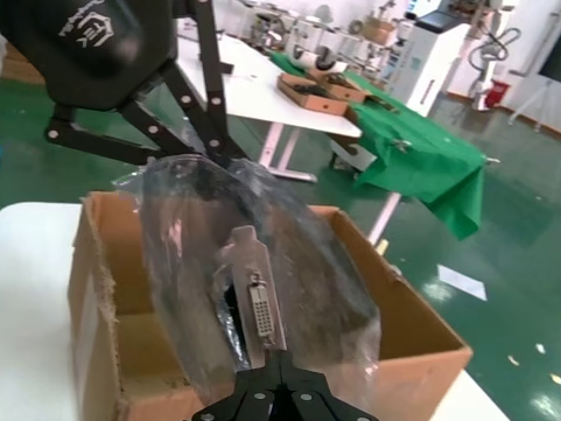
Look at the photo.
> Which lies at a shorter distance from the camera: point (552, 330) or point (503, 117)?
point (552, 330)
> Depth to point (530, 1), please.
approx. 7.00 metres
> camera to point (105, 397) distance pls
approx. 0.30 metres
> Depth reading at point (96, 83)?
approx. 0.22 metres
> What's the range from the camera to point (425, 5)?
approx. 6.82 metres
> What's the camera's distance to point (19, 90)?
approx. 2.76 metres
